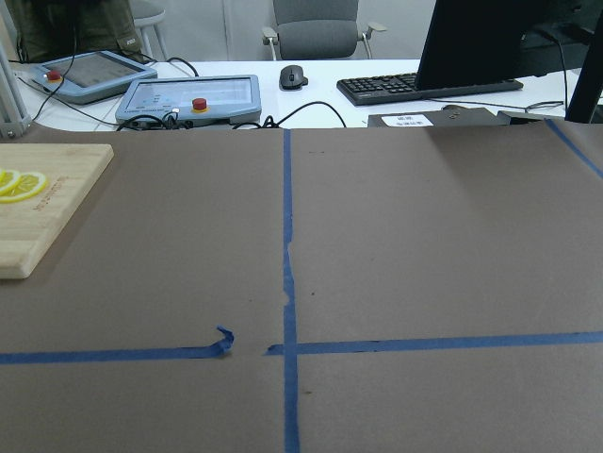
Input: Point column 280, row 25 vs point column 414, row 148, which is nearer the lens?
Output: point column 414, row 148
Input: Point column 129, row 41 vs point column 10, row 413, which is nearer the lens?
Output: point column 10, row 413
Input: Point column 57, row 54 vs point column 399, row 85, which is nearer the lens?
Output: point column 399, row 85
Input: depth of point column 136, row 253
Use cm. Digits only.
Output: 42.6
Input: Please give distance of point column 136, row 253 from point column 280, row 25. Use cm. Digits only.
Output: 202.2
